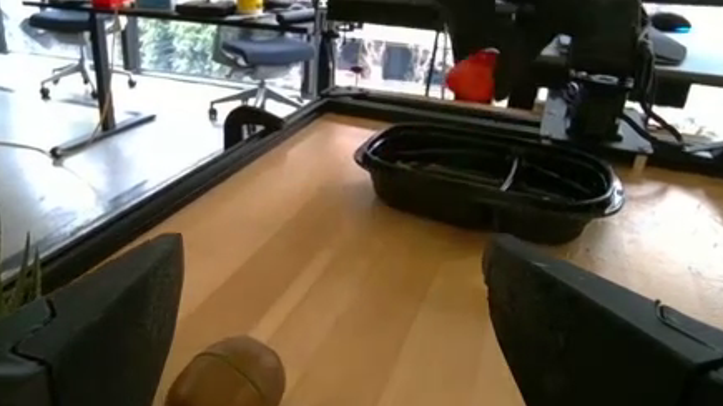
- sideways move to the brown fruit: 4 cm left
